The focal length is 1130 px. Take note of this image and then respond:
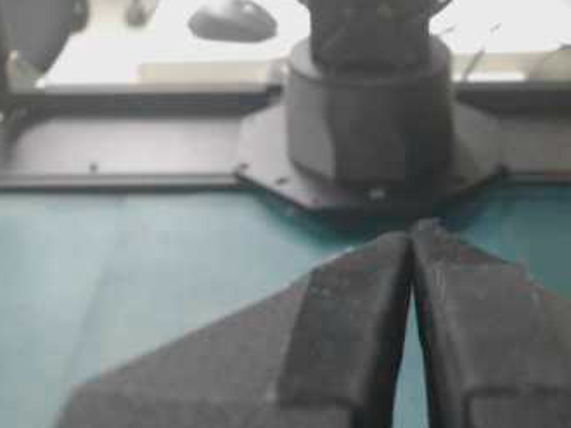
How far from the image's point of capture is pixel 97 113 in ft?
2.971

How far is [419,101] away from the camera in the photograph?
0.728 m

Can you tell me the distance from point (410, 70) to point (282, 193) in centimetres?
11.8

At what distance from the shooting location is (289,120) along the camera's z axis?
775 millimetres

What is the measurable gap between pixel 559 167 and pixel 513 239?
0.382 ft

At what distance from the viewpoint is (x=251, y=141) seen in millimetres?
818

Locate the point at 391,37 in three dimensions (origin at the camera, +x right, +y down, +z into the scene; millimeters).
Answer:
(67, -111, 707)

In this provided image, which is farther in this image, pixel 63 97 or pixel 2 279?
pixel 63 97

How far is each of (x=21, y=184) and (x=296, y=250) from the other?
20.6cm

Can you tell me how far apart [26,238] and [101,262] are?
2.31 inches

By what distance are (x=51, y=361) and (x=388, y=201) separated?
245 mm

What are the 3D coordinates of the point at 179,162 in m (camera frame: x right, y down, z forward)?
(-0.077, -0.038, 0.832)

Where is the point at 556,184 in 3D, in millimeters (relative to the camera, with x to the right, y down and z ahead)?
(194, -21, 795)

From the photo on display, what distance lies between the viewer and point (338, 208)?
0.735m

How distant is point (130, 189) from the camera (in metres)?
0.790

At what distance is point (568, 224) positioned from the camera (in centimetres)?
74.8

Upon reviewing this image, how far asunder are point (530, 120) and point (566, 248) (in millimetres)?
204

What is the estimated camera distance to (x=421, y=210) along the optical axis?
2.412 feet

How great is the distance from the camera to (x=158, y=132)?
2.876 feet
